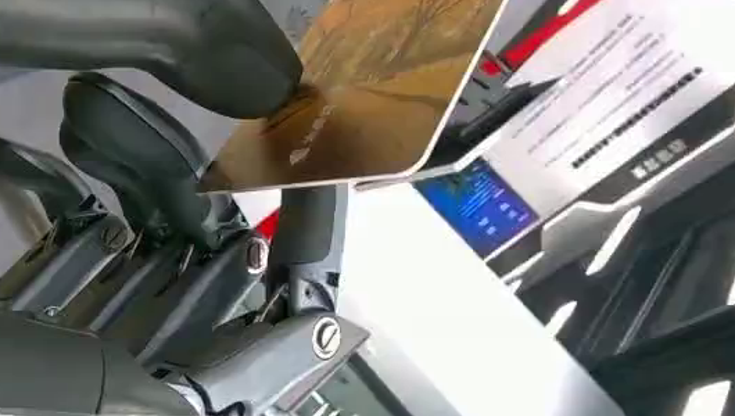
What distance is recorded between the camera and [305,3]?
5.032 feet

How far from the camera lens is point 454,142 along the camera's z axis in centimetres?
135.3

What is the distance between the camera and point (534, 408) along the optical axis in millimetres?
3787

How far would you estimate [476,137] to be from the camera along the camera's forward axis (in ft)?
4.382
